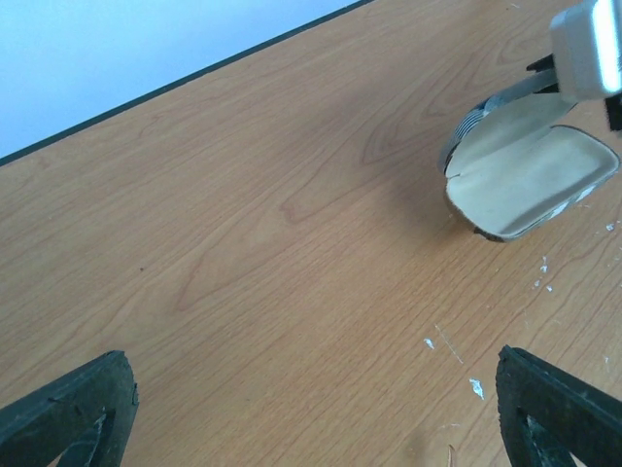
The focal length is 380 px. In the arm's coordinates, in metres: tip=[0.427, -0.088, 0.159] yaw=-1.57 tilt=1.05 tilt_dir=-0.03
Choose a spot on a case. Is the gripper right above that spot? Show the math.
Case: pixel (515, 167)
Where the gripper would land: (300, 445)
Offset right in the picture: about 0.152 m
Offset up in the picture: about 0.171 m
Picture right, in the arm's axes = (cos(yaw), sin(yaw)) = (cos(-1.57), sin(-1.57)) = (0.001, -1.000)
Picture up, in the arm's axes = (-sin(yaw), cos(yaw)) = (1.000, 0.001)
Move = offset right * picture right + offset up * picture up = 0.152 * (0.001, -1.000) + 0.171 * (1.000, 0.001) = (0.171, -0.152) m
Target = tip + move = (0.427, -0.088) + (0.171, -0.152) = (0.598, -0.240) m
Length of the move = sqrt(0.171^2 + (-0.152)^2) = 0.229 m
Lined up (within 0.02 m)? 0.229 >= 0.02, so no
